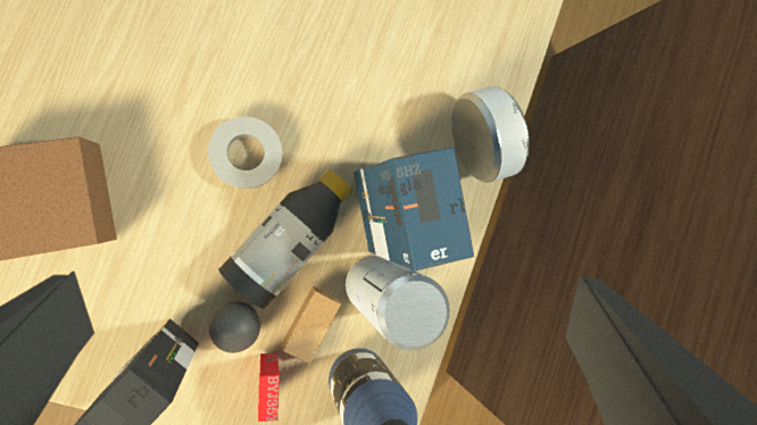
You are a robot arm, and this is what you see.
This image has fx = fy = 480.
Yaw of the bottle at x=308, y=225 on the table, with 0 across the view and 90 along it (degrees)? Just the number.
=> 48
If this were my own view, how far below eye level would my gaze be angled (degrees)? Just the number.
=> 76
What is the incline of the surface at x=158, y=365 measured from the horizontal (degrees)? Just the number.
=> 90
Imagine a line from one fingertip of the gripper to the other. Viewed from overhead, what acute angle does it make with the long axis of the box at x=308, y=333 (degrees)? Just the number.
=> 61
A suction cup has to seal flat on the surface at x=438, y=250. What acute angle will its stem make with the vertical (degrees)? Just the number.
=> 0
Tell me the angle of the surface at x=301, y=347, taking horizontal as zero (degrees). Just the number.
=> 0
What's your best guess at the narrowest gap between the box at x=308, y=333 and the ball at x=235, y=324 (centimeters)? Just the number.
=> 2.4
